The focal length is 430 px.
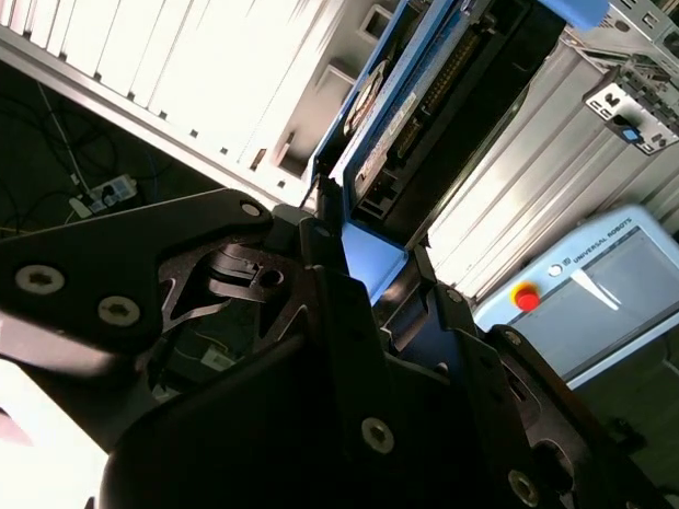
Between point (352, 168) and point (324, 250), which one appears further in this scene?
point (352, 168)

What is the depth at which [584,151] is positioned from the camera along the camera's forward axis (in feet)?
1.70

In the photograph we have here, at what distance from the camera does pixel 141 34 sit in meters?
0.46

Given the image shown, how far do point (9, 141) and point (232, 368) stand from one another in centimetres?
169.9

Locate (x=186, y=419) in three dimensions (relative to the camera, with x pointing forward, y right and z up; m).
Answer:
(0.061, -0.022, -0.024)

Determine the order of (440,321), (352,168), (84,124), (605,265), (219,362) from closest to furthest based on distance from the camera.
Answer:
(440,321)
(352,168)
(605,265)
(84,124)
(219,362)

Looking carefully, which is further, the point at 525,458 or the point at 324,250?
the point at 324,250

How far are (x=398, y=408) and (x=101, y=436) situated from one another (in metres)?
0.04

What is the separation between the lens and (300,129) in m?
0.50

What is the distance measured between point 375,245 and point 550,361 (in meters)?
0.61

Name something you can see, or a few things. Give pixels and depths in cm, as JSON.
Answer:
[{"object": "disk", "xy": [424, 113], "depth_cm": 12.5}]

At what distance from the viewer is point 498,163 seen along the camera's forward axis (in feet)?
1.73

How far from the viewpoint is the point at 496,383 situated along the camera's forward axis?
93mm

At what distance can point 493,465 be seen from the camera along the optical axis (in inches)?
2.86

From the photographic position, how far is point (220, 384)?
6.9cm

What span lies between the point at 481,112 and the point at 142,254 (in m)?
0.10

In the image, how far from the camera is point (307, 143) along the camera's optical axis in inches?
20.06

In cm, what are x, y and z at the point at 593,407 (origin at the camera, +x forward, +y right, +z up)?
(190.9, 111.8, -67.6)
